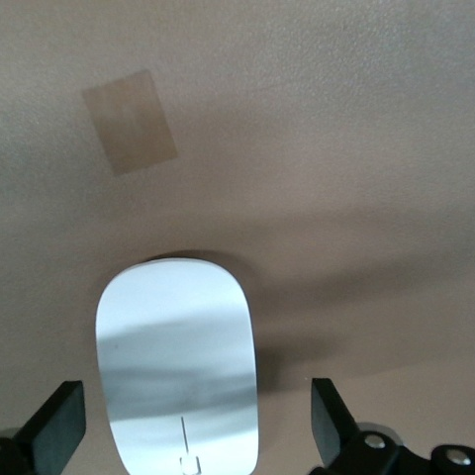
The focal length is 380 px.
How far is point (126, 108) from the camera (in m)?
0.129
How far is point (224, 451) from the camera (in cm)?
15.8
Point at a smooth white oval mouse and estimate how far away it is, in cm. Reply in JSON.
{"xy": [177, 355], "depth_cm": 14.6}
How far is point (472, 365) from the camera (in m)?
0.172
